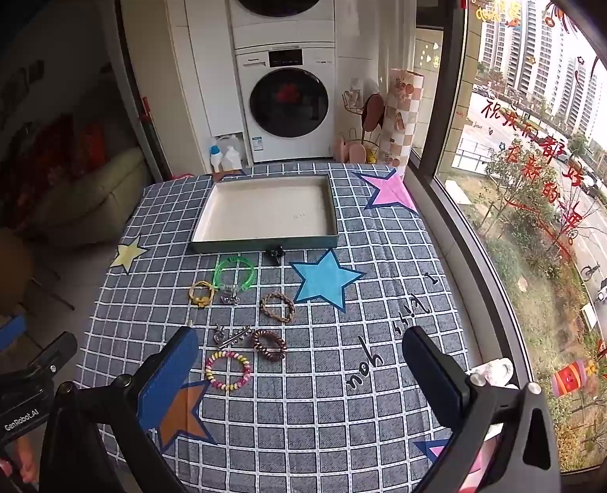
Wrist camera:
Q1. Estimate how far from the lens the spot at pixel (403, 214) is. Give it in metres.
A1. About 0.521 metres

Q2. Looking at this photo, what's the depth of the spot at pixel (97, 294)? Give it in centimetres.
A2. About 39.8 centimetres

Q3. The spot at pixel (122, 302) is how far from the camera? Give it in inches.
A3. About 15.4 inches

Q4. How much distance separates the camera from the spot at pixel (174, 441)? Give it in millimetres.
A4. About 233 millimetres

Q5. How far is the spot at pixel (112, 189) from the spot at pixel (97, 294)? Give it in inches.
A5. About 34.4 inches

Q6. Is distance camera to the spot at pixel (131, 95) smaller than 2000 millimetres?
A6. Yep

